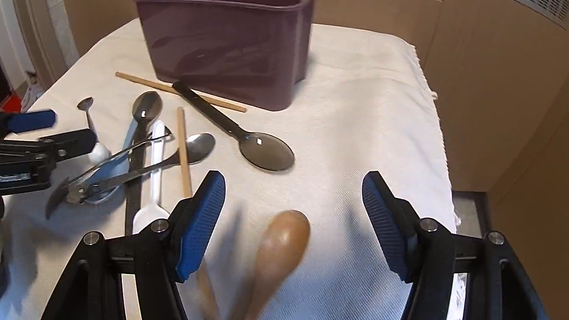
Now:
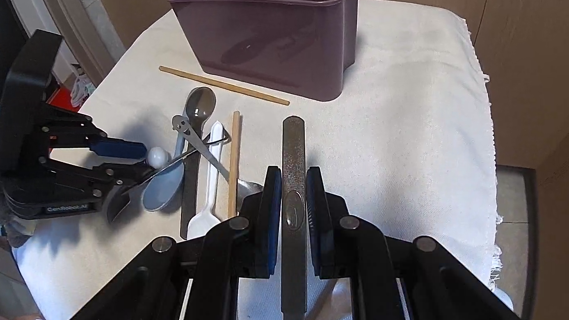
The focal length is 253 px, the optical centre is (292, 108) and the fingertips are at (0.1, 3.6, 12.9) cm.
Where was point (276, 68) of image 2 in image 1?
[227, 79]
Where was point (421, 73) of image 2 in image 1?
[372, 87]
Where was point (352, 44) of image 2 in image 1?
[303, 61]
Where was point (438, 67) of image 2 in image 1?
[388, 83]
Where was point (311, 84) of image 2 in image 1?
[260, 95]
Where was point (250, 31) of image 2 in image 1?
[207, 40]
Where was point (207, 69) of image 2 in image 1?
[161, 76]
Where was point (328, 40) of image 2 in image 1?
[282, 52]
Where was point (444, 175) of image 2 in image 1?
[398, 176]
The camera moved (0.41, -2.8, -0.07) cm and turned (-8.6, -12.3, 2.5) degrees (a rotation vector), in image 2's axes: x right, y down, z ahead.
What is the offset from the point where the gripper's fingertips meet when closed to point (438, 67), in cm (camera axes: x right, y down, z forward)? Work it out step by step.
Match in image 1: (388, 83)
Lens distortion: too large to triangulate
Depth ~ 23.2 cm
Right of the camera ~ 15.3 cm
Down from the camera ~ -4.3 cm
From the fingertips = (right, down, depth) - fingertips = (15.3, -4.3, 23.2) - (0.1, 3.6, 12.9) = (15.2, -7.9, 10.3) cm
Between the fingers? no
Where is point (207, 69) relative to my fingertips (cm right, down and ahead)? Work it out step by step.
Match in image 1: (161, 76)
Lens distortion: noticeable, but triangulation still works here
Corrected for the turn = (161, 76) rotated by (8.6, 12.3, -2.5) degrees = (219, 45)
Disparity in y = 45 - 69 = -24 px
Pixels from centre = 45 - 108 = -63 px
Depth = (focal length * move down - pixels from centre * move ahead) / disparity = (253 * (-2.8) - (-63) * (-0.07)) / (-24) = (-708.4 - 4.41) / (-24) = -712.81 / (-24) = 29.7 cm
Right of the camera ~ -10.5 cm
Down from the camera ~ -4.8 cm
From the fingertips = (right, down, depth) - fingertips = (-10.5, -4.8, 29.7) - (0.1, 3.6, 12.9) = (-10.6, -8.4, 16.8) cm
Between the fingers? no
